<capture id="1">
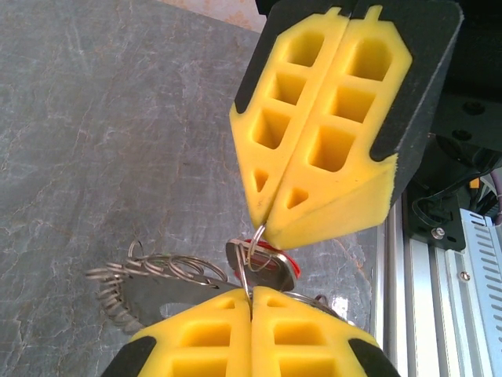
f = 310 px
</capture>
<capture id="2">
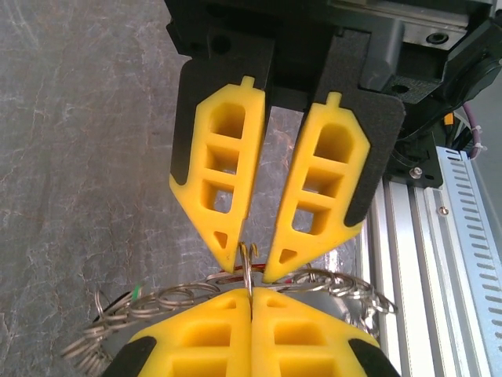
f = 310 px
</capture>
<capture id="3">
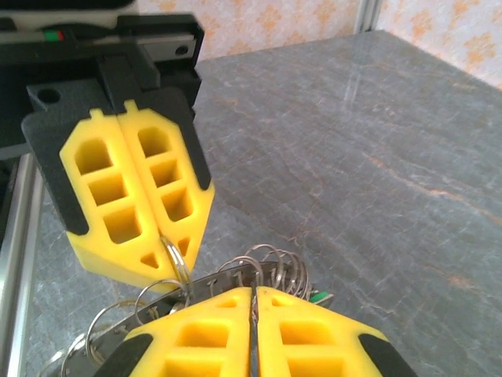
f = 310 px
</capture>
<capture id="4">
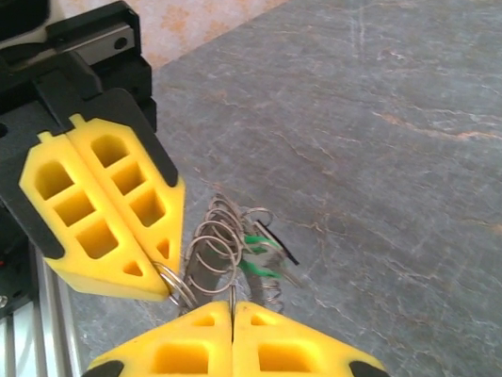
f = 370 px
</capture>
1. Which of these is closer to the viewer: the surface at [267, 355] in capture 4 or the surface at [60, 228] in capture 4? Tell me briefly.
The surface at [267, 355] in capture 4, it seems.
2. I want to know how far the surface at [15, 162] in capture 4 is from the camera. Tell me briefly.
Somewhere near 11.0 cm.
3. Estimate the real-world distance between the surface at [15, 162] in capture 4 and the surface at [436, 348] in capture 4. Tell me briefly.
Roughly 28.0 cm.
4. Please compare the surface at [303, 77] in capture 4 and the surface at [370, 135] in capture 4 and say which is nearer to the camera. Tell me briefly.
the surface at [370, 135] in capture 4
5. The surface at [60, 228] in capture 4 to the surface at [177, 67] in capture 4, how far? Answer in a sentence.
The distance is about 56.4 cm.
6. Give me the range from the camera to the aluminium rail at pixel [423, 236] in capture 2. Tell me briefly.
Somewhere near 32.1 cm.
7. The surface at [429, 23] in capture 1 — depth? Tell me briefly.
Roughly 7.2 cm from the viewpoint.
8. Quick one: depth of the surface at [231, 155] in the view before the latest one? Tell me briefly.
39.9 cm.
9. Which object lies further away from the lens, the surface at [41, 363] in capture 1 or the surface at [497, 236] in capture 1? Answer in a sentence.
The surface at [497, 236] in capture 1 is further away.
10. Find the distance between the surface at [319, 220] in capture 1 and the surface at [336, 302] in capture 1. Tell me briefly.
approx 23.9 cm
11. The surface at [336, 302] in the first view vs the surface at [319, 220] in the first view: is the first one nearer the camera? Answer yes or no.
No
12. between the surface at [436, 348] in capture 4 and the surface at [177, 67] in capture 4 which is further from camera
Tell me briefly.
Looks like the surface at [177, 67] in capture 4.
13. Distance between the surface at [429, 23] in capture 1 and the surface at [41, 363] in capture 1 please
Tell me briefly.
Around 29.8 cm, point to point.
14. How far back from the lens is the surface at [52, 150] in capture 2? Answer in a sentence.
Its depth is about 31.4 cm.
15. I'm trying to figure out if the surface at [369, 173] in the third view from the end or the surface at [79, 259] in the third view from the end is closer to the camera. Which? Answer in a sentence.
It's the surface at [369, 173] in the third view from the end.
